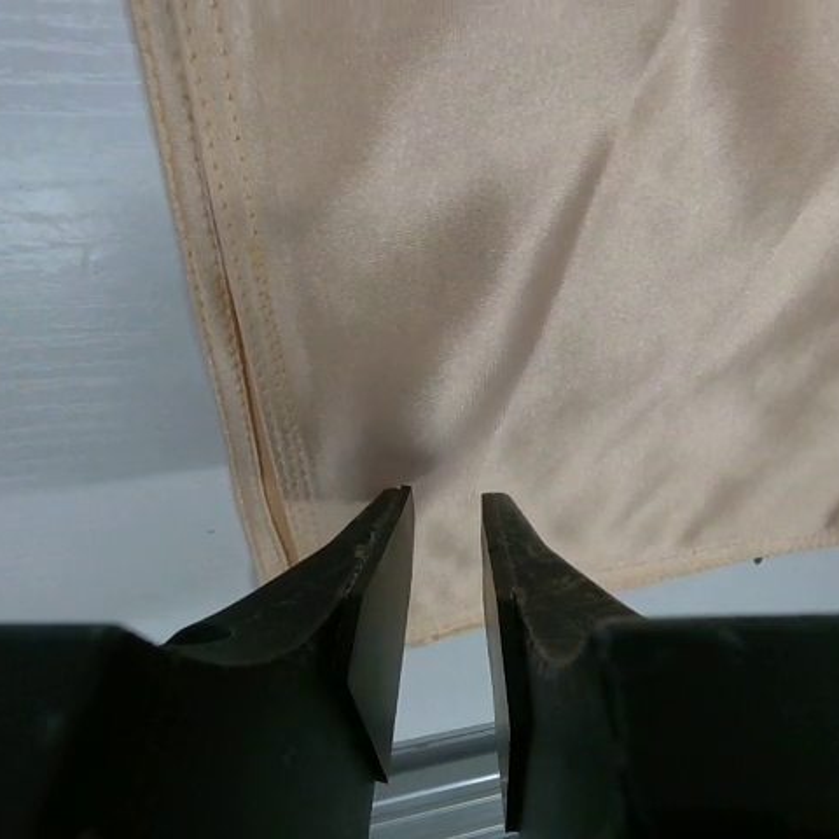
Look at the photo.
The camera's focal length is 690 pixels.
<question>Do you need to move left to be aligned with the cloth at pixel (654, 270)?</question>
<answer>no</answer>
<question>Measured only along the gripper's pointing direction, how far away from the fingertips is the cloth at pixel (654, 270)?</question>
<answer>~0.042 metres</answer>
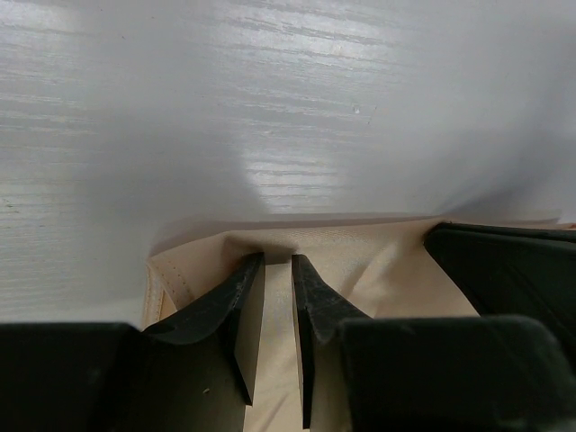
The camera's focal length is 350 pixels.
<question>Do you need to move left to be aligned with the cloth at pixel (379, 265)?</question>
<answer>no</answer>
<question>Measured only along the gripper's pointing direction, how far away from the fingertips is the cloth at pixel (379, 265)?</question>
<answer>~0.013 metres</answer>
